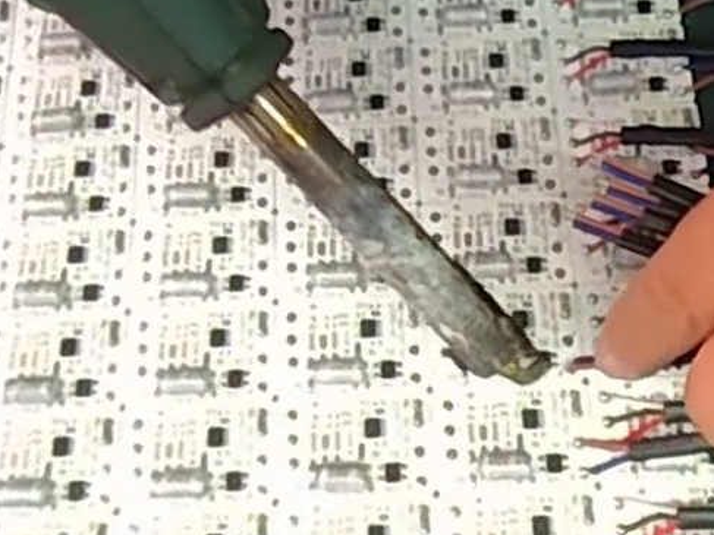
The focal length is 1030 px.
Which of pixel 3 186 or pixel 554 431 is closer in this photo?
pixel 554 431

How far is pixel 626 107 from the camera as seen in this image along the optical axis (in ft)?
0.947

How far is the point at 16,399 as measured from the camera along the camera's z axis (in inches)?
11.05

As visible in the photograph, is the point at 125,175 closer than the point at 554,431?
No

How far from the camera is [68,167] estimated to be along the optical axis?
0.300 m

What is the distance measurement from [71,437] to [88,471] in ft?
0.033

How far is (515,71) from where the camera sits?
0.970 feet

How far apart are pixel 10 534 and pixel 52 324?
0.053m

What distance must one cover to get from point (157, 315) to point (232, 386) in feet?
0.096

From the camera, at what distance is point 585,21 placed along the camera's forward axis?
29.7 cm

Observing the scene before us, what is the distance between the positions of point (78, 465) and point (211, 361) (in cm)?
4.2

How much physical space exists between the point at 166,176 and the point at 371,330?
0.246 ft

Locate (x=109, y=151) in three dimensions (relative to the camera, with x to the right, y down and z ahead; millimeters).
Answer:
(-71, -34, 300)

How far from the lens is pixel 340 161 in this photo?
0.709ft

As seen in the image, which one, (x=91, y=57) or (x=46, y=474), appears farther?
(x=91, y=57)

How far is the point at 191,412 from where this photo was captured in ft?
0.910

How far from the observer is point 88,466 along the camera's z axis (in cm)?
27.6

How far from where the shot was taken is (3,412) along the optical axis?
0.925 ft

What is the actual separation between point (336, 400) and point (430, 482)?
31mm

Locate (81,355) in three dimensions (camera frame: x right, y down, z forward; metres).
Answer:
(-0.073, 0.023, 0.285)

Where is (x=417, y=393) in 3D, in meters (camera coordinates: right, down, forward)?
(0.016, 0.032, 0.272)
